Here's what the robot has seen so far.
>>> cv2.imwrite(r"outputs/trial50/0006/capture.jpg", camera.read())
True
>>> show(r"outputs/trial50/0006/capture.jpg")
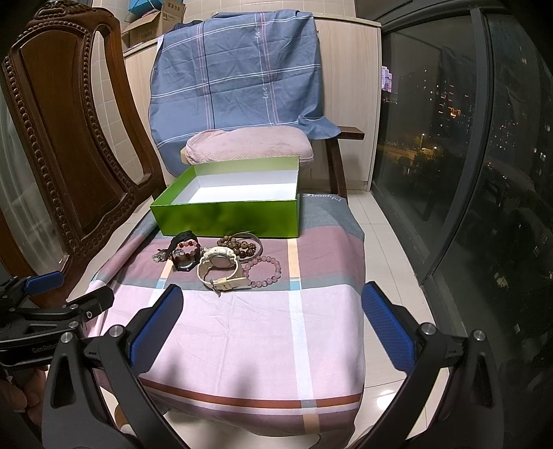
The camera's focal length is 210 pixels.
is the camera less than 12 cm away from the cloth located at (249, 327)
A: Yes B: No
B

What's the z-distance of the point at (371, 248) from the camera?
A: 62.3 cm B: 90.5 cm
B

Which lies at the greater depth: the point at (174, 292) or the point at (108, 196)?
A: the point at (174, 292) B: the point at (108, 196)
B

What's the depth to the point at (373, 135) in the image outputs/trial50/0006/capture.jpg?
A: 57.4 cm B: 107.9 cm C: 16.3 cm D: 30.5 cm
B

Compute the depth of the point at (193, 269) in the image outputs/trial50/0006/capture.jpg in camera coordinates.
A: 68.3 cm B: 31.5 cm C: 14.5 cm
B

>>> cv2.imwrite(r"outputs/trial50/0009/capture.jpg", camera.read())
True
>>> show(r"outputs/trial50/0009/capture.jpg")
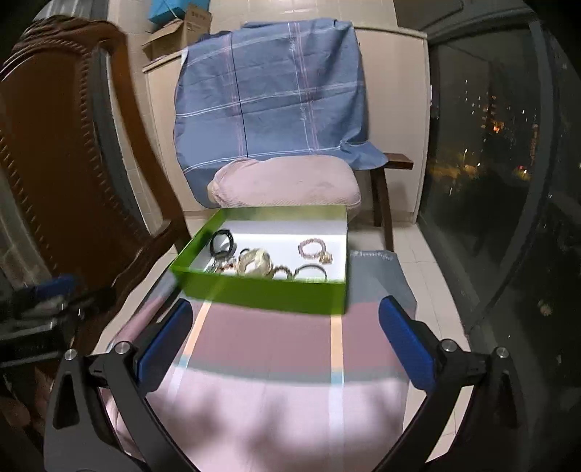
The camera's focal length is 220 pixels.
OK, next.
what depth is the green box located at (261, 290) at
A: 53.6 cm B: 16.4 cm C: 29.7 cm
C

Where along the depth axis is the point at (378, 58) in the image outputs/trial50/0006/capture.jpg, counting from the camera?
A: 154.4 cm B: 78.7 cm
B

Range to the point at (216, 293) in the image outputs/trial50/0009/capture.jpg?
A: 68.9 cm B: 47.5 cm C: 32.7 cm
C

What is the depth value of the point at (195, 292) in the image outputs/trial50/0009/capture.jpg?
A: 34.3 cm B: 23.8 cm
A

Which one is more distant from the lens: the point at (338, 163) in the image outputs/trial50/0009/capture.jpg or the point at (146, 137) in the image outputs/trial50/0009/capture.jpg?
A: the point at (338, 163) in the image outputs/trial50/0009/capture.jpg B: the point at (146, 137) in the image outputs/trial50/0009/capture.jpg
A

